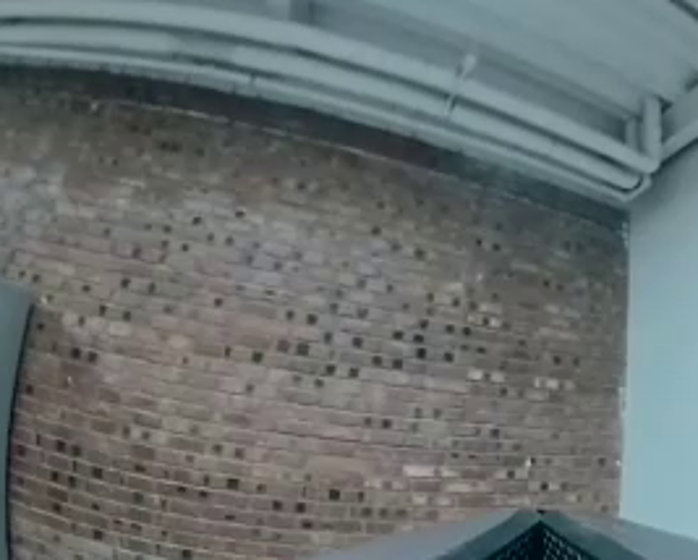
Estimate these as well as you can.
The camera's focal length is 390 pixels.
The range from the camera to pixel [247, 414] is 1.48 metres.
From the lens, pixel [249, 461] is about 1.44 metres away.
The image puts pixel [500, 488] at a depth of 1.40 metres.
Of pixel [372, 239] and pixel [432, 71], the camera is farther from pixel [372, 239].
